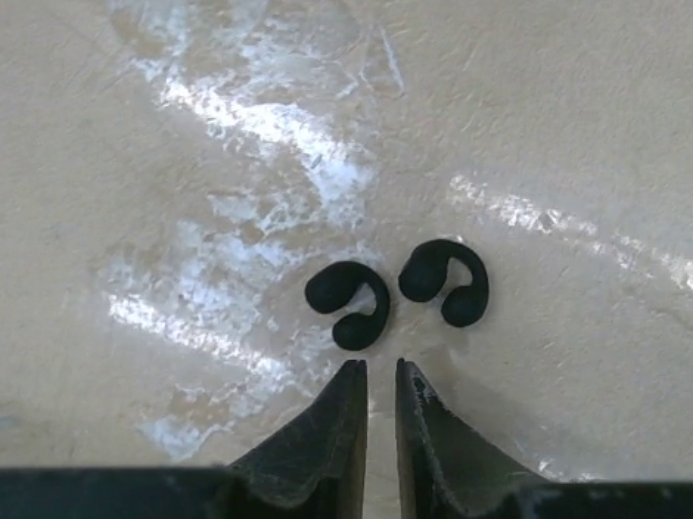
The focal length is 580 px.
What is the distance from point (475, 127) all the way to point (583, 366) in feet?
0.255

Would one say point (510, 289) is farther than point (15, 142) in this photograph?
No

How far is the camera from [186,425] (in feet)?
0.626

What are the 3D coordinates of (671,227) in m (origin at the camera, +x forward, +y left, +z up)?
(0.161, -0.093, 0.009)

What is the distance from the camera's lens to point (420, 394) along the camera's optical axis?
113 mm

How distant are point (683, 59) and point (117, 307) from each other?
0.189 meters

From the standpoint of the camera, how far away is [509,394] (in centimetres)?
17.0

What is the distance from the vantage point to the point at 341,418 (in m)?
0.100

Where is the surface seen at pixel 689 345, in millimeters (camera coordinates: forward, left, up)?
(159, -99, -25)

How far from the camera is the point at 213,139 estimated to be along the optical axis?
190mm

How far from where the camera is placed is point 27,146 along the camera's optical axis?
8.00 inches

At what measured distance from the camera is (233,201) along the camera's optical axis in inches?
7.40

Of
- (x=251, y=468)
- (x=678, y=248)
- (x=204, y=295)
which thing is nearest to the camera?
(x=251, y=468)

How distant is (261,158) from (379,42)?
5.0 centimetres

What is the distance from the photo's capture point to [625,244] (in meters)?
0.163

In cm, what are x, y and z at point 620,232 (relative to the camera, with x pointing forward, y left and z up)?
(16.4, -7.9, 0.8)

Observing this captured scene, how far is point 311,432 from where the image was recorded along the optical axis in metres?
0.094

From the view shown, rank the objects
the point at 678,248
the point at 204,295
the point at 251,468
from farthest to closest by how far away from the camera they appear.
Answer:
the point at 204,295, the point at 678,248, the point at 251,468

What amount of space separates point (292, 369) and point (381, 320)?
34mm

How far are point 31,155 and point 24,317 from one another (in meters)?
0.055

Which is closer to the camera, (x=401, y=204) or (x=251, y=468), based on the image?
(x=251, y=468)

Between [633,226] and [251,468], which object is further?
[633,226]

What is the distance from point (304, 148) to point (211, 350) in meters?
0.071
